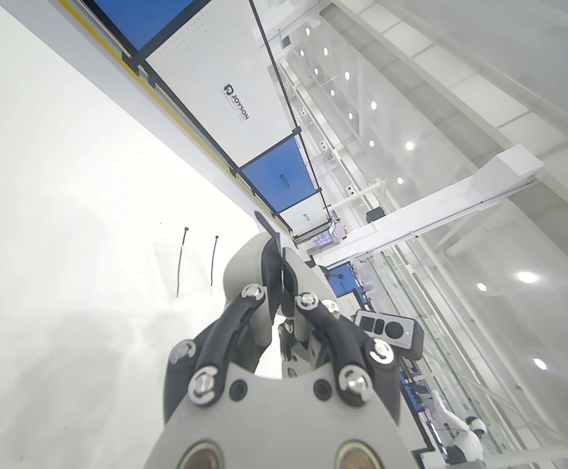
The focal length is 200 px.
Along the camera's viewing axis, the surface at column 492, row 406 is 3.476 meters out.
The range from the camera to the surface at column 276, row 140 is 1.727 meters.
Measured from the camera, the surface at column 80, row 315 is 0.171 meters away.
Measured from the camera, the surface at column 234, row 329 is 0.078 meters away.
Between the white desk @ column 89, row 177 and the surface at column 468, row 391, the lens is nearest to the white desk @ column 89, row 177.
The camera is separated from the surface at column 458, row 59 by 2.363 meters.
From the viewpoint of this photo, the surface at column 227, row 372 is 0.066 meters away.
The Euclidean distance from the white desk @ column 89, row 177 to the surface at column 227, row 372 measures 0.278 meters.
